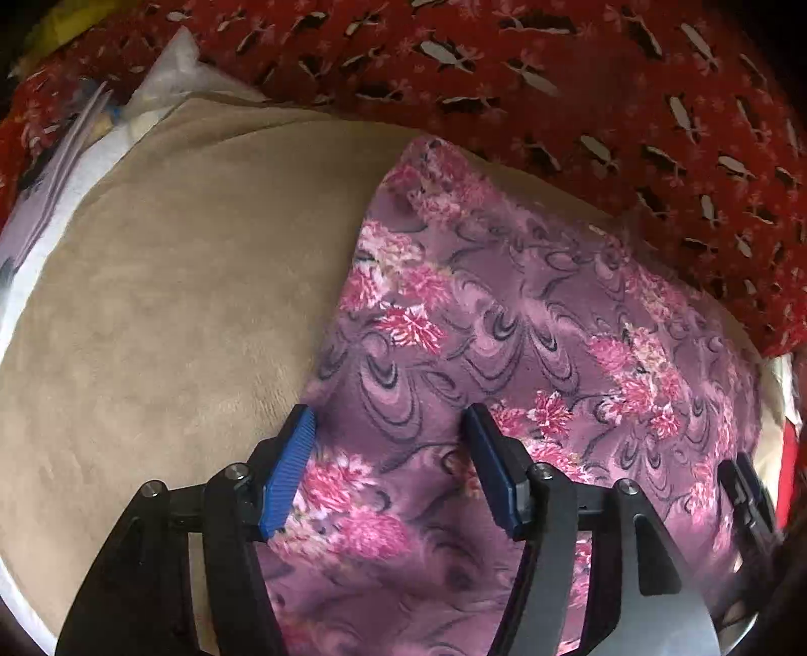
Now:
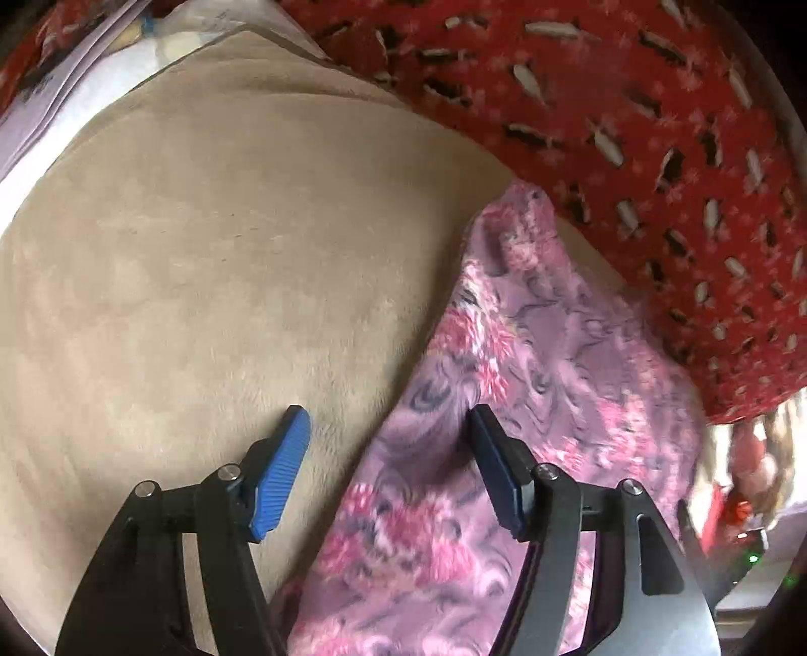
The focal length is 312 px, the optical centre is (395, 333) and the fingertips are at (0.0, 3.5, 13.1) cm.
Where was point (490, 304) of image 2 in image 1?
[404, 255]
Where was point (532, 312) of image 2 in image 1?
[468, 256]
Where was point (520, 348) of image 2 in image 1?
[462, 291]
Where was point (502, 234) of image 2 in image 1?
[409, 192]
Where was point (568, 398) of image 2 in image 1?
[540, 342]
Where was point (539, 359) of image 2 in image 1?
[496, 299]
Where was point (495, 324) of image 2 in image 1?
[416, 271]
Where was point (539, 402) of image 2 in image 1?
[491, 352]
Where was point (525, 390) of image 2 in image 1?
[466, 339]
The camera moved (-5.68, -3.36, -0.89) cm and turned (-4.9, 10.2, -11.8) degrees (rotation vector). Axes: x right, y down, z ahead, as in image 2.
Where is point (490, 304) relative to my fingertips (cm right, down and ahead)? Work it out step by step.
Same point in image 1: (404, 255)
Lens distortion: small
Without the rotation = (404, 255) rotated by (4.9, -10.2, 11.8) degrees = (367, 223)
Shift in x = 367 - 490 = -123 px
Pixels from centre = 367 - 395 = -28 px
Depth = (focal length × move right - pixels from centre × move ahead) / shift = (312 × (-5.68) - (-28) × (-0.89)) / (-123) = (-1772.16 - 24.92) / (-123) = -1797.08 / (-123) = 14.6 cm
Right of the camera ≈ 4.6 cm
Down from the camera ≈ -1.4 cm
Offset = (right, down, depth) - fingertips = (4.6, -1.4, 14.6) - (0.0, 3.5, 13.1) = (4.6, -4.9, 1.5) cm
Between the fingers? no
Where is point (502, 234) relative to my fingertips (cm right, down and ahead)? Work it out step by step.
Same point in image 1: (409, 192)
Lens distortion: small
Without the rotation = (409, 192) rotated by (4.9, -10.2, 11.8) degrees = (386, 159)
Shift in x = 386 - 502 = -116 px
Pixels from centre = 386 - 395 = -9 px
Depth = (focal length × move right - pixels from centre × move ahead) / shift = (312 × (-5.68) - (-9) × (-0.89)) / (-116) = (-1772.16 - 8.01) / (-116) = -1780.17 / (-116) = 15.3 cm
Right of the camera ≈ 5.7 cm
Down from the camera ≈ -5.2 cm
Offset = (right, down, depth) - fingertips = (5.7, -5.2, 15.3) - (0.0, 3.5, 13.1) = (5.7, -8.7, 2.2) cm
Between the fingers? no
